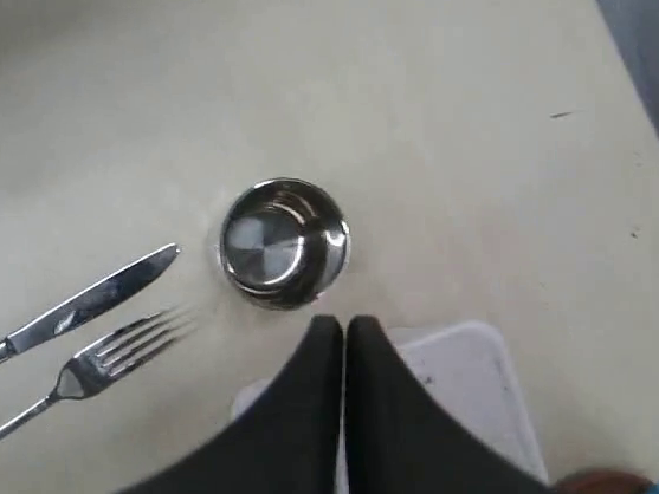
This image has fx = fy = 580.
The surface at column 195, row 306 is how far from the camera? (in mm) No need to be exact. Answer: 355 mm
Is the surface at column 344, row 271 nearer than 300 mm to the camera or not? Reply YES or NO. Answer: NO
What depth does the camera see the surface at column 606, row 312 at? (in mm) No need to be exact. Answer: 436 mm
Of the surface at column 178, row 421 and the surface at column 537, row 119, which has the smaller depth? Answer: The surface at column 178, row 421
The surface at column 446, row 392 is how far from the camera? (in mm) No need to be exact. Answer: 397 mm
